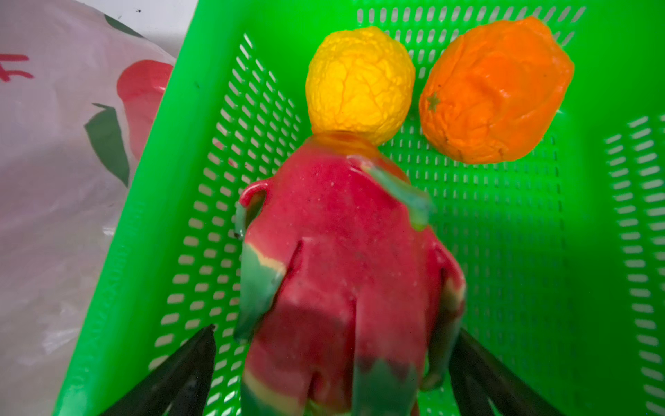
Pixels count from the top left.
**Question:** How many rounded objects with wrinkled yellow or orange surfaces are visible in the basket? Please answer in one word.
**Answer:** Two

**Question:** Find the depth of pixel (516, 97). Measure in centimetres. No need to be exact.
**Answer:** About 11 centimetres.

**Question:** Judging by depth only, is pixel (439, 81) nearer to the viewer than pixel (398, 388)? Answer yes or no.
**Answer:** No.

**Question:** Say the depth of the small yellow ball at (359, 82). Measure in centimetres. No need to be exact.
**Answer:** About 13 centimetres.

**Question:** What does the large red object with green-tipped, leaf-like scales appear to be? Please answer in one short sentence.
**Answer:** It appears to be a dragon fruit.

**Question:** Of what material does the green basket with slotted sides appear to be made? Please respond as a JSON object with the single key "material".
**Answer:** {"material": "plastic"}

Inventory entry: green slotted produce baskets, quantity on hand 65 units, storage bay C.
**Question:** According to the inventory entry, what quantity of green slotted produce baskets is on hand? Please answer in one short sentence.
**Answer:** The quantity on hand is 65 units.

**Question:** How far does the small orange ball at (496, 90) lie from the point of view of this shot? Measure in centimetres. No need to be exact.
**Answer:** About 11 centimetres.

